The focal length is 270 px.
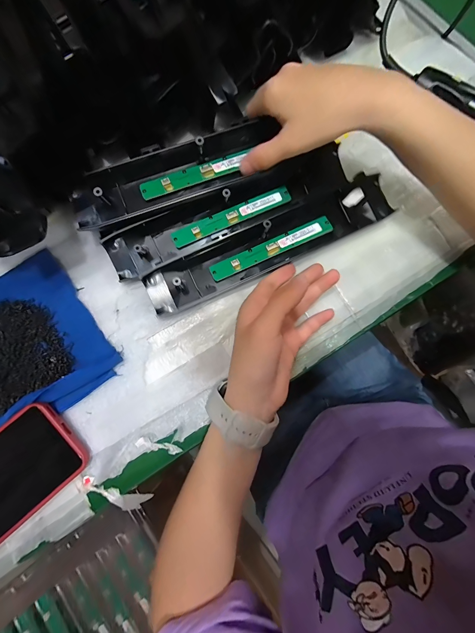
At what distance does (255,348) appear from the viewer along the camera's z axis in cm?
21.1

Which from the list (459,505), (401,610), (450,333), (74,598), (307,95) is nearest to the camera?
(401,610)

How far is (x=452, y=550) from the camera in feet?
0.554

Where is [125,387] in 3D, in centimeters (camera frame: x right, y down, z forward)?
(-11.2, 7.1, 27.3)

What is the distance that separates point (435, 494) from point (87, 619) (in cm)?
56.5

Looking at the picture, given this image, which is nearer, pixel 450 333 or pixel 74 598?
pixel 74 598

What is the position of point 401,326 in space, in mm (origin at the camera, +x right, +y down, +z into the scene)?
(487, 30, 815)

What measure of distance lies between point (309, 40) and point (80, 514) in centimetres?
55.8

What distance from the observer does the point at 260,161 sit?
0.260 meters

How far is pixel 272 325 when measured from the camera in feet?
0.697

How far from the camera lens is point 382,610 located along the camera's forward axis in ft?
0.570

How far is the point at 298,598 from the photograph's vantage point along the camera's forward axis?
227mm

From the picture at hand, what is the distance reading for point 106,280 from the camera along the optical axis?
30.0 centimetres

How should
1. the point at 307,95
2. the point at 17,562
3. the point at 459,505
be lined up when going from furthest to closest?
the point at 17,562 > the point at 307,95 > the point at 459,505

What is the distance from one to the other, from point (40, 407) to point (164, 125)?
0.318m

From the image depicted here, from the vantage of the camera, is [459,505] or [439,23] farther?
[439,23]

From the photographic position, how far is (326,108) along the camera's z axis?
22.0 cm

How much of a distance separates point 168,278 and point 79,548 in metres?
0.481

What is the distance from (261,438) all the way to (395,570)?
0.388ft

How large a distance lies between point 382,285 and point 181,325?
0.219 metres

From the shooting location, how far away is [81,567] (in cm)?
43.9

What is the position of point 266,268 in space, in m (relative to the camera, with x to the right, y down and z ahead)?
(0.031, -0.051, 0.293)

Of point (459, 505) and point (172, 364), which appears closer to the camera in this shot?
point (459, 505)
